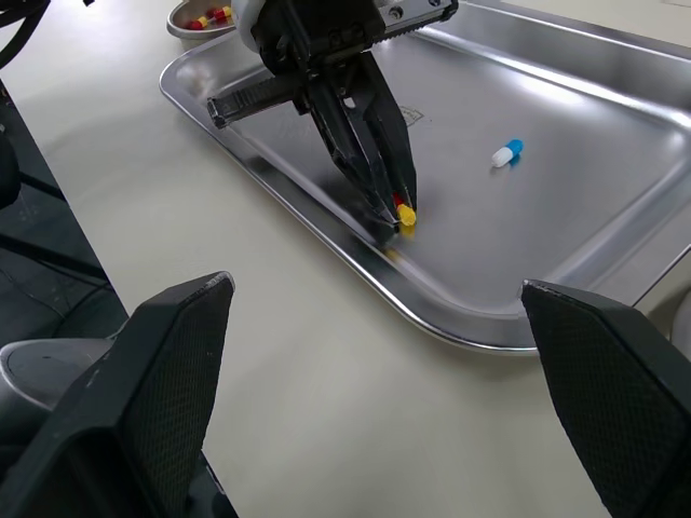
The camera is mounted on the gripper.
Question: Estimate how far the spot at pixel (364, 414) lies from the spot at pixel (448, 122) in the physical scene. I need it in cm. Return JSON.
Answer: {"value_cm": 17.2}

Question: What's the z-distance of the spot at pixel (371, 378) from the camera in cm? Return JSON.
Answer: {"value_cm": 15.2}

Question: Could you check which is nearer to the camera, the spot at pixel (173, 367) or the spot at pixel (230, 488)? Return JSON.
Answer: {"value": "spot at pixel (173, 367)"}

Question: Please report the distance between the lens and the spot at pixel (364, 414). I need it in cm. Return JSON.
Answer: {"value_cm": 14.4}

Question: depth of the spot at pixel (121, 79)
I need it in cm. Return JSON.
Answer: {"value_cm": 35.2}

